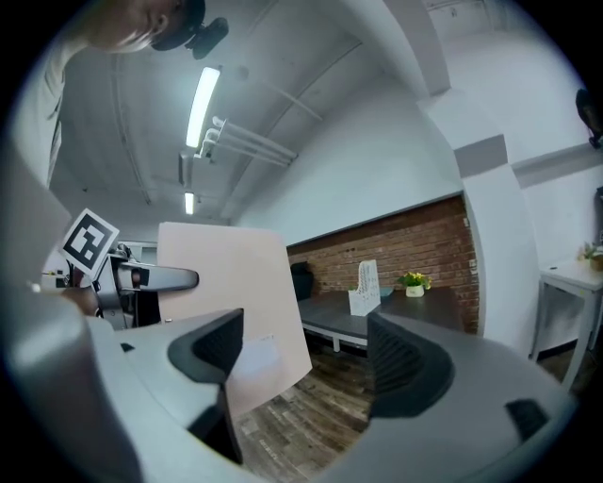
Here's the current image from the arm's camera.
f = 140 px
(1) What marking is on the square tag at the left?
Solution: It has a black-and-white blocky pattern, like a printed marker code.
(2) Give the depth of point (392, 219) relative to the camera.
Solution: 117.7 centimeters
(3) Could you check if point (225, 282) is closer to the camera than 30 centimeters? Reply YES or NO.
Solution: YES
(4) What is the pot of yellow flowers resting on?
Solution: The dark tabletop
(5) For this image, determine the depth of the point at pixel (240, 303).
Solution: 21.0 centimeters
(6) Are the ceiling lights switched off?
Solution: No, they are lit.
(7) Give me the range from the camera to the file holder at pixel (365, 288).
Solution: 77.8 centimeters
